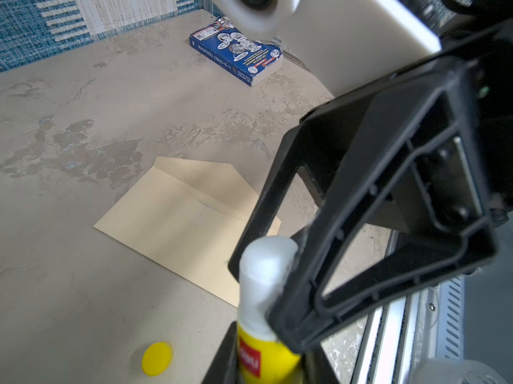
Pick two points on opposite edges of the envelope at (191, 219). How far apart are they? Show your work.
Physical size ≈ 17.2 cm
Opposite edges: (164, 267), (223, 163)
Size in the image = √((223 − 164)² + (267 − 163)²) = 120 px
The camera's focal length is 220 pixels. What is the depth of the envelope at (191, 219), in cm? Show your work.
Distance from the camera = focal length × physical size / size in the image = 220 × 17.2 / 120 = 31.5 cm
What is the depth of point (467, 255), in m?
0.076
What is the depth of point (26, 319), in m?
0.222
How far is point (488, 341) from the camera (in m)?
0.307
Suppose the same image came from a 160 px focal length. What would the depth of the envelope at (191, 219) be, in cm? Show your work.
Distance from the camera = focal length × physical size / size in the image = 160 × 17.2 / 120 = 22.9 cm
